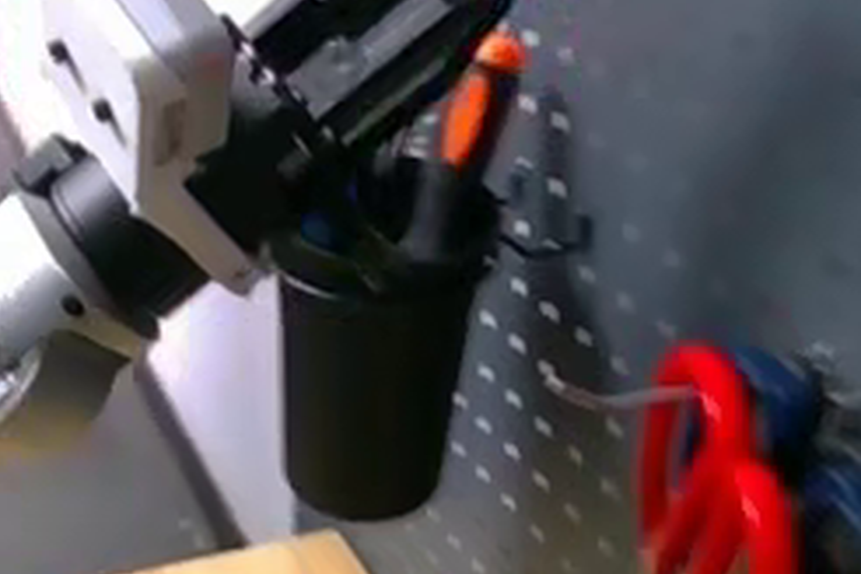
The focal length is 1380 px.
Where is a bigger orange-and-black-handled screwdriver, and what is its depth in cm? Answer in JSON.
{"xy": [477, 113], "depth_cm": 45.6}
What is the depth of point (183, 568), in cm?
76.8
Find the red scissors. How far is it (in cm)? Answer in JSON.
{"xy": [719, 505], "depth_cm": 33.4}
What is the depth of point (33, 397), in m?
0.364
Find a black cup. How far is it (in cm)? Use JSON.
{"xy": [376, 320], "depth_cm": 44.4}
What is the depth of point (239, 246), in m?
0.363
